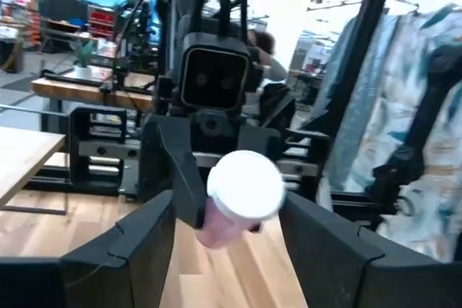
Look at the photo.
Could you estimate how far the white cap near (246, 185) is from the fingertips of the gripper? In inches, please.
The gap is 0.6 in.

